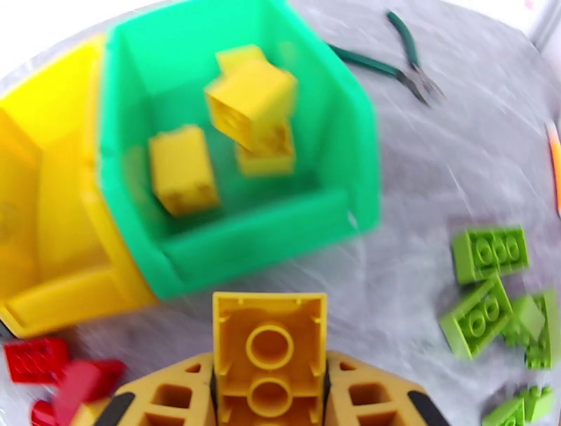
Are the camera and the yellow plastic brick at (x=270, y=329) separated by more than 4cm? (Y/N)
Answer: Y.
What's the distance to point (x=447, y=158) from the camera position? I need it in cm.
Answer: In this image, the depth of point (x=447, y=158) is roughly 19.5cm.
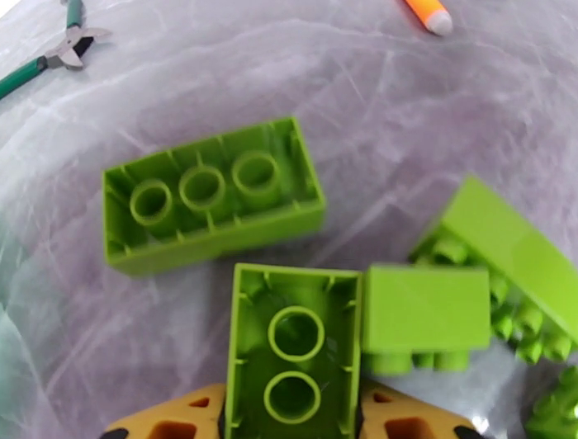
Are the camera and the upside-down lime brick at (x=293, y=359) separated by more than 3.6cm? (Y/N)
Answer: Y.
What's the distance to the pliers at (x=22, y=77) from the camera position? I need it in cm.
Answer: In this image, the depth of the pliers at (x=22, y=77) is roughly 14.5cm.
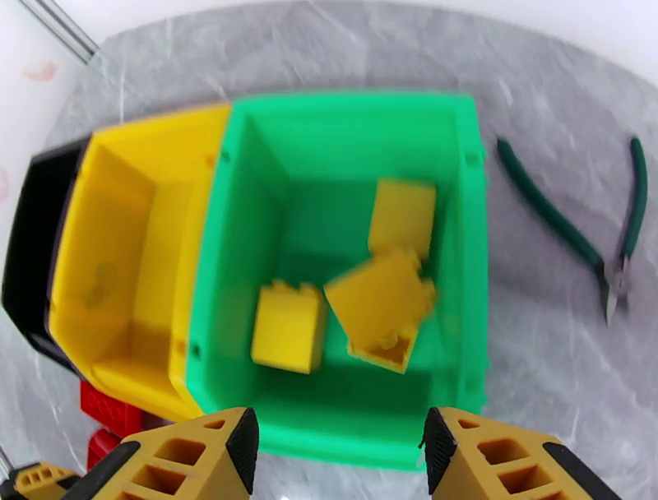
Are the camera and point (x=65, y=127) separated by more than 80cm? (Y/N)
Answer: N.
What's the distance to the green bin at (x=346, y=103) from the camera position? I need it in cm.
Answer: In this image, the depth of the green bin at (x=346, y=103) is roughly 15.0cm.
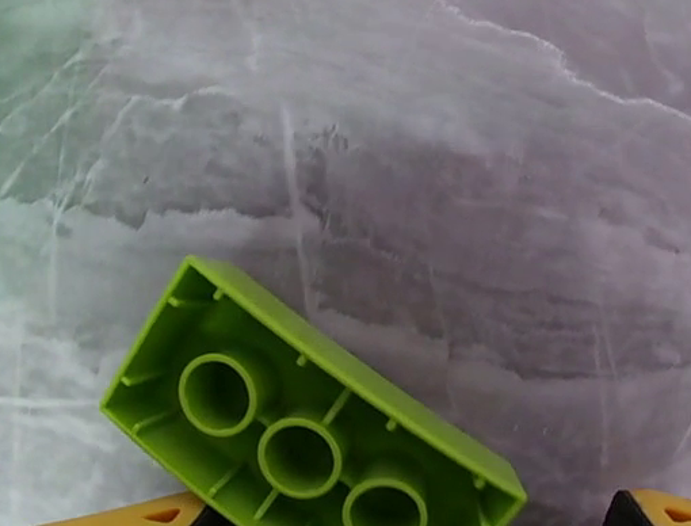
Are the camera and the lime brick at (x=315, y=461) separated by more than 13cm? (Y/N)
Answer: N.
What's the distance to point (x=405, y=122) from the camera position? I need it in cm.
Answer: In this image, the depth of point (x=405, y=122) is roughly 10.5cm.
